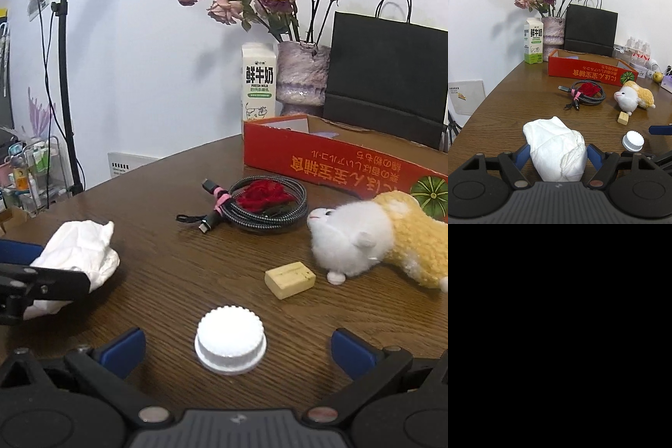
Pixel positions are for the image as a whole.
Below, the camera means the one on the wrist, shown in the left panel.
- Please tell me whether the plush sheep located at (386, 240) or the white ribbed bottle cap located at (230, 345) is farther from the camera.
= plush sheep
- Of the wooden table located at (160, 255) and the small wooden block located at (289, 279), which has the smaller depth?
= small wooden block
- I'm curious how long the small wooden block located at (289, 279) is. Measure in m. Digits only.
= 0.034
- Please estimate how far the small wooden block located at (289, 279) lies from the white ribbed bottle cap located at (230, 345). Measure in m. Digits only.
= 0.070
